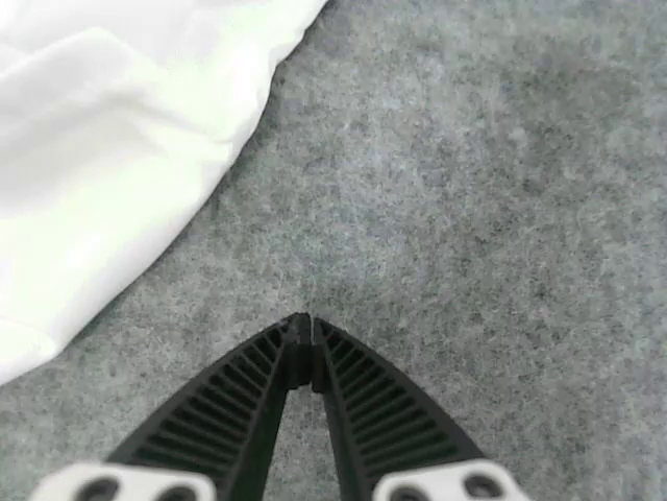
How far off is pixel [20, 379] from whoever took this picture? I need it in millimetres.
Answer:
133mm.
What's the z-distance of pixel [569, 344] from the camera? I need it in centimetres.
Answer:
13.9cm.
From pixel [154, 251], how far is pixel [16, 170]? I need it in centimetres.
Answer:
4.4cm.
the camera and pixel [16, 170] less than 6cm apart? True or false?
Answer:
False.
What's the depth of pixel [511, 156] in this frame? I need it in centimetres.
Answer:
14.3cm.
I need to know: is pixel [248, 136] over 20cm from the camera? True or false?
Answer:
False.
